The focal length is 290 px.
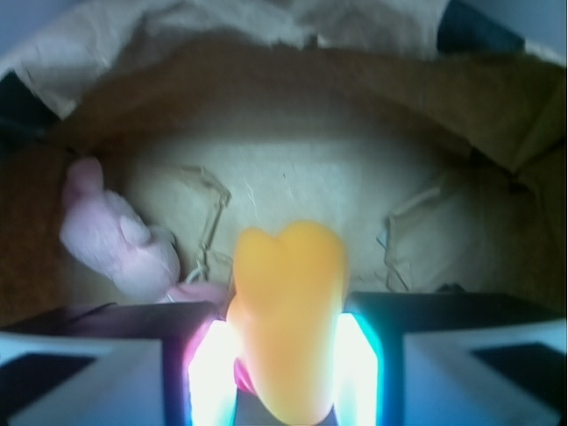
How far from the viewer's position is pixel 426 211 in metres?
0.163

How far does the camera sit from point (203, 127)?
0.174 meters

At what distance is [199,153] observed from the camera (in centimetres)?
17.9

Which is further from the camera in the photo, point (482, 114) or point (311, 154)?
point (311, 154)

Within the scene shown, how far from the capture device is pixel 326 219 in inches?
6.76

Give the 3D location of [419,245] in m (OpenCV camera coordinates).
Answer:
(0.085, 0.016, 0.163)

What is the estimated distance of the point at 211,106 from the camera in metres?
0.163

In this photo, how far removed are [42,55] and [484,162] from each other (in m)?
0.202

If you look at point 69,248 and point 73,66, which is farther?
point 69,248

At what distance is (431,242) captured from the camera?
0.162 m

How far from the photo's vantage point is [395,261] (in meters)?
0.165

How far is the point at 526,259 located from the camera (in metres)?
0.138

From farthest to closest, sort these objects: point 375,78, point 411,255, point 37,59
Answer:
point 411,255 > point 375,78 > point 37,59

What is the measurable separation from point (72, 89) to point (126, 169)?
93mm

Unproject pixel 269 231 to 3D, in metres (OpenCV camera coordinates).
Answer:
(0.000, 0.008, 0.174)

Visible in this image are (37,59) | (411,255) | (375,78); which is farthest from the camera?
(411,255)

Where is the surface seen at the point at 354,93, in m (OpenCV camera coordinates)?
(0.045, -0.065, 0.152)

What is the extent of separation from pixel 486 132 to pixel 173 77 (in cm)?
13.8

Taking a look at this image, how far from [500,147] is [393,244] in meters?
0.075

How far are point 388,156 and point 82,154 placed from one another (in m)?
0.180

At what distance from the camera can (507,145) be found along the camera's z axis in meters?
0.102

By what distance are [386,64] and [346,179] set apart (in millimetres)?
73

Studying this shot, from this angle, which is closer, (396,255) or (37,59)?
(37,59)
